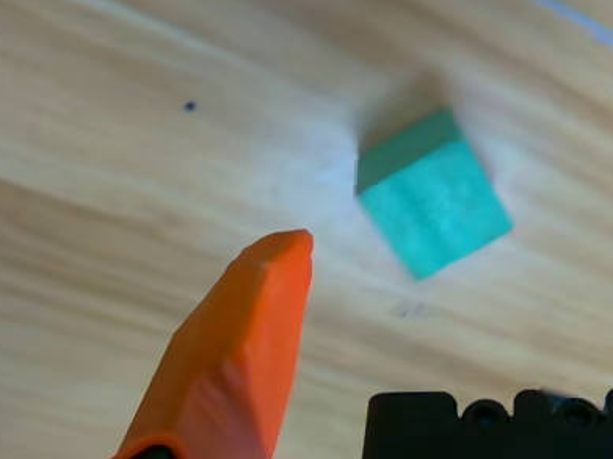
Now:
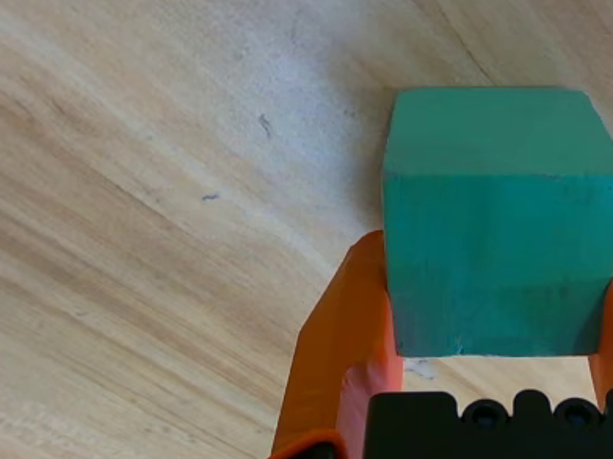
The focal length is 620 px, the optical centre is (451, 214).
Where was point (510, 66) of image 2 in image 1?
[392, 112]
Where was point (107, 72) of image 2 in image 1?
[185, 190]
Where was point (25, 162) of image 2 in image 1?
[156, 254]
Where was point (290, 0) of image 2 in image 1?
[266, 120]
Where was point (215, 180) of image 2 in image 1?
[258, 231]
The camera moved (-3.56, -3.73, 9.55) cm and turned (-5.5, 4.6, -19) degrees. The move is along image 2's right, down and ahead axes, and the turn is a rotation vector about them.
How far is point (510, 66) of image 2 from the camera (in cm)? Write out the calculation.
Match in image 1: (392, 112)
Lens distortion: small
Without the rotation = (392, 112) rotated by (5.5, -4.6, 19) degrees = (388, 27)
Shift in x = 388 - 510 = -122 px
Pixels from centre = 388 - 451 = -63 px
Depth = (focal length * move right - pixels from centre * move ahead) / shift = (620 * (-3.56) - (-63) * 9.55) / (-122) = (-2207.2 - (-601.65)) / (-122) = -1605.55 / (-122) = 13.2 cm
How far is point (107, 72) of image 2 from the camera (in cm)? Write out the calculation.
Match in image 1: (185, 190)
Lens distortion: small
Without the rotation = (185, 190) rotated by (5.5, -4.6, 19) degrees = (154, 30)
Shift in x = 154 - 107 = 47 px
Pixels from centre = 154 - 451 = -297 px
Depth = (focal length * move right - pixels from centre * move ahead) / shift = (620 * (-3.56) - (-297) * 9.55) / 47 = (-2207.2 - (-2836.35)) / 47 = 629.15 / 47 = 13.4 cm
